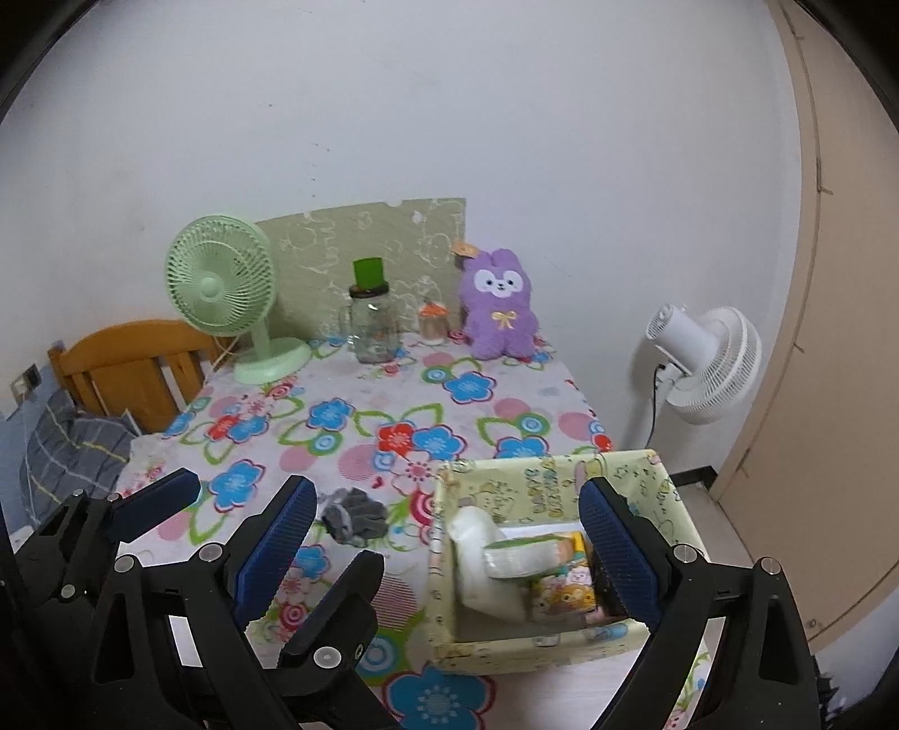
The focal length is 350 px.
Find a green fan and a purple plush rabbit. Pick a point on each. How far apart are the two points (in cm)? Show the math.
Green fan: pixel (219, 264), depth ~ 42.0 cm
Purple plush rabbit: pixel (494, 290), depth ~ 60.5 cm
Difference in the image plane ~ 43.0 cm
Depth difference = 60.5 - 42.0 = 18.5 cm
Total distance = sqrt(difference in the image plane**2 + depth difference**2) = sqrt(43.0**2 + 18.5**2) = 46.8 cm
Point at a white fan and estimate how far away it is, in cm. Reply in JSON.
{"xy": [713, 353], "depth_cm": 58.0}
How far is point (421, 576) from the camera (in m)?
0.28
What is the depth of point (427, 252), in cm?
66.4
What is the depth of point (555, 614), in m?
0.21
